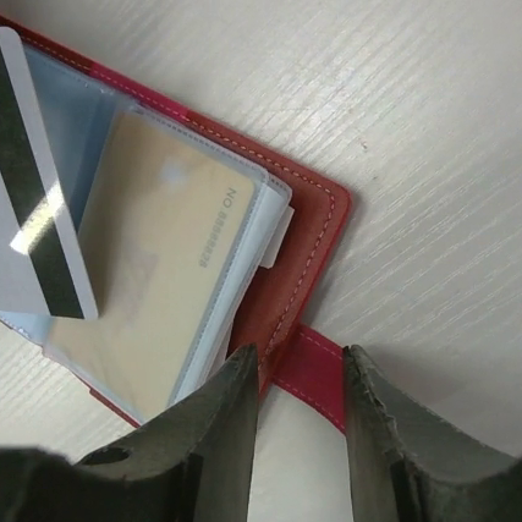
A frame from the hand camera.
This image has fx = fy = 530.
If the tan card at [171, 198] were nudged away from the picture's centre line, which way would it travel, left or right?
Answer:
left
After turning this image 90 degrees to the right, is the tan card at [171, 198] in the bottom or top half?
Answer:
top
